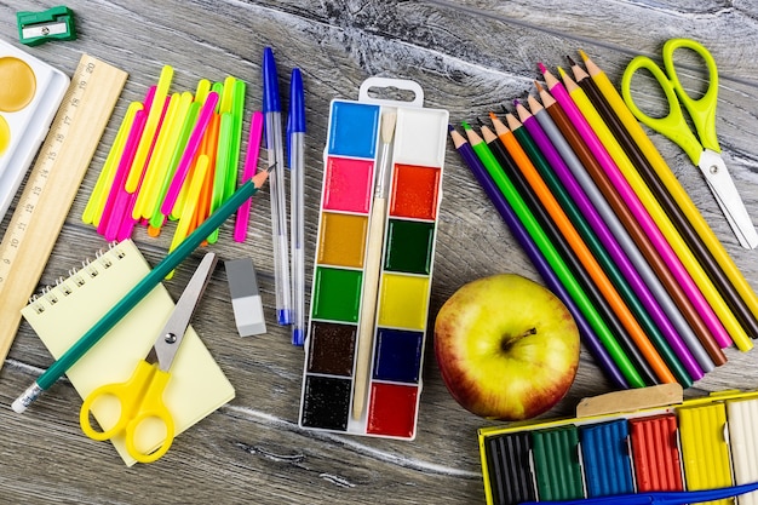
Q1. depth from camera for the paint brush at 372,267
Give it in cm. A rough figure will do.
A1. 60 cm

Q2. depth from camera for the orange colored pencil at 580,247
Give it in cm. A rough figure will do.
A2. 61 cm

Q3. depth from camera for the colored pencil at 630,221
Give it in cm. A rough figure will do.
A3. 61 cm

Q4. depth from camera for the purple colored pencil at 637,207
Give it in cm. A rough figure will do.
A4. 61 cm

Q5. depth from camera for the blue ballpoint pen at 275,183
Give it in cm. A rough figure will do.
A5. 62 cm

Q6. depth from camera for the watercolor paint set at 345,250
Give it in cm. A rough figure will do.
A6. 61 cm

